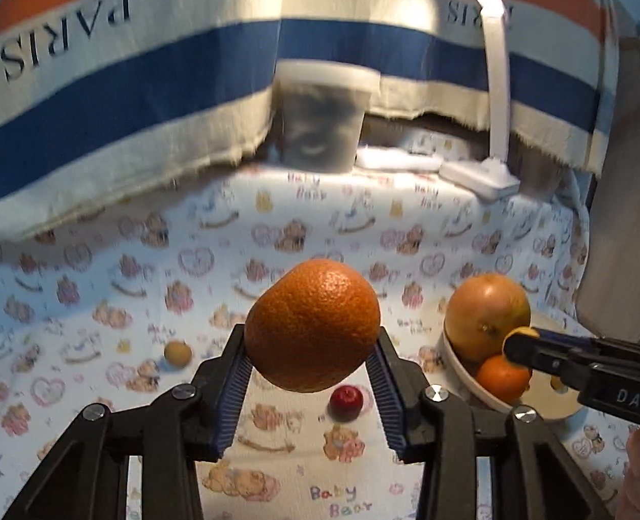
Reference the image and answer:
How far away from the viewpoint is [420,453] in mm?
63

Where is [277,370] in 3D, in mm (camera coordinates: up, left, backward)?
(-35, 13, -94)

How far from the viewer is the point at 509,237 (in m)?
0.373

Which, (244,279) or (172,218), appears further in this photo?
(244,279)

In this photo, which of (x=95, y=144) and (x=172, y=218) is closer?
(x=95, y=144)

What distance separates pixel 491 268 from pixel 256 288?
0.314 m

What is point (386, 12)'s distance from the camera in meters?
0.256

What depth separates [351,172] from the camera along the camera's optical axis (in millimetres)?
311

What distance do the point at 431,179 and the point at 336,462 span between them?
12.03 inches

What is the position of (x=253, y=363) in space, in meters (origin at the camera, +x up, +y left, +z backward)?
(-0.035, 0.022, -0.099)

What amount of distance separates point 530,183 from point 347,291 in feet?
1.466

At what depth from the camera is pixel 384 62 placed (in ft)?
0.951

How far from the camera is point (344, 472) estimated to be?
177 mm

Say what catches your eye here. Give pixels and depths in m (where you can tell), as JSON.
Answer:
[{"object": "wooden board", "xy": [637, 197]}, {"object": "small yellow fruit", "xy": [176, 352], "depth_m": 0.232}, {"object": "small red fruit", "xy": [347, 402], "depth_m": 0.217}]

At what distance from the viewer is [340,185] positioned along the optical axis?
287 mm

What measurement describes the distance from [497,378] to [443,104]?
364 mm

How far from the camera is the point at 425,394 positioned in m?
0.075
